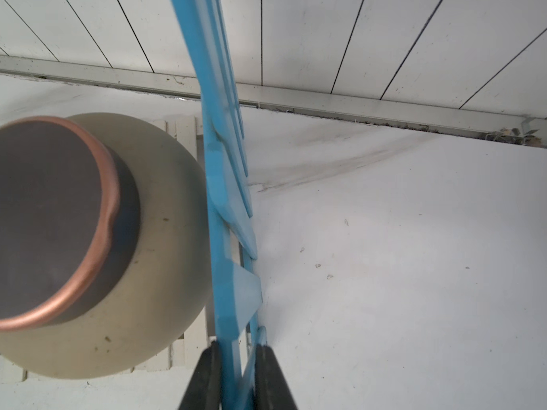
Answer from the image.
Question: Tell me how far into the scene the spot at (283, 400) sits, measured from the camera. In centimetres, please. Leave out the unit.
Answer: 6.8

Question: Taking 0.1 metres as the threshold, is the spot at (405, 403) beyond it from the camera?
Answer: yep

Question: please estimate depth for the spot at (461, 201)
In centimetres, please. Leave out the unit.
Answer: 25.6

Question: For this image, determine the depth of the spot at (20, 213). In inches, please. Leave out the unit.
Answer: 3.1

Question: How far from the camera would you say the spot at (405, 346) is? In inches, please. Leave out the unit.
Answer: 8.8

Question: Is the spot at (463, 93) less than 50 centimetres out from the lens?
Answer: yep

